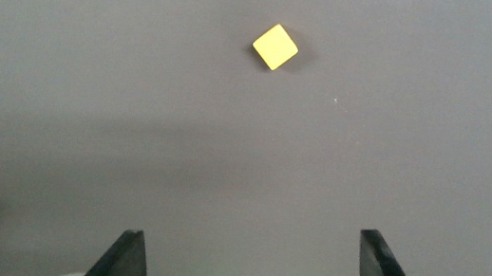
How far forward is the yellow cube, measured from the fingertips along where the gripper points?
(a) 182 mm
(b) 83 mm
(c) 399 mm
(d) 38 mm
(c) 399 mm

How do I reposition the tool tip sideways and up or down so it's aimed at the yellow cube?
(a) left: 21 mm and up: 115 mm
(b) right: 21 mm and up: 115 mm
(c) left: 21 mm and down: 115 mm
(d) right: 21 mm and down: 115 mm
(b) right: 21 mm and up: 115 mm

